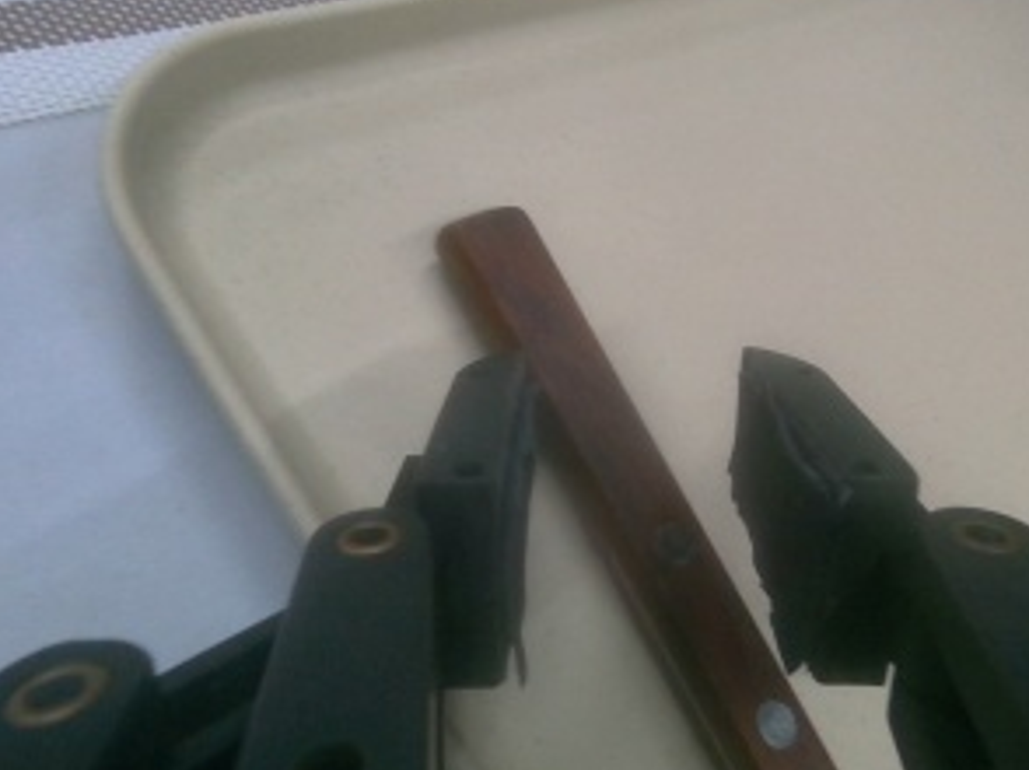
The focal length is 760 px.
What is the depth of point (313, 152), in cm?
13.1
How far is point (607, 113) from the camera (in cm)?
16.2
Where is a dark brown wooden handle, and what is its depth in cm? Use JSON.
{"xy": [670, 572], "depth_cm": 9.0}
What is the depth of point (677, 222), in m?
0.15
